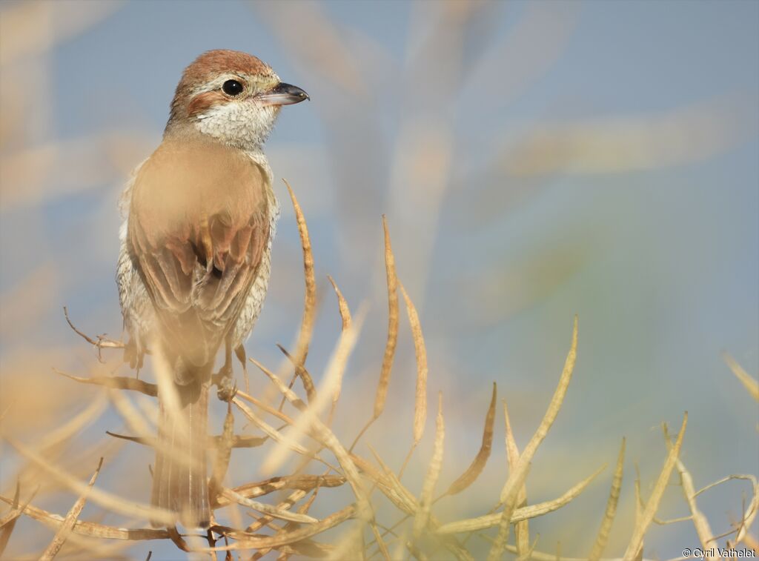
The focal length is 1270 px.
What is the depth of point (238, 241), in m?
0.441
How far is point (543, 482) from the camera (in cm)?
27.2
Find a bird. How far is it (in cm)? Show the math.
Pixel: (199, 254)
Endpoints: (161, 524), (226, 53)
Apparent size = √((226 - 161)² + (524 - 53)²) = 475 px
Physical size ≈ 16.5 cm
Depth = focal length · physical size / apparent size = 1270 · 16.5 / 475 = 44.1 cm
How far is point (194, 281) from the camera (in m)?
0.427
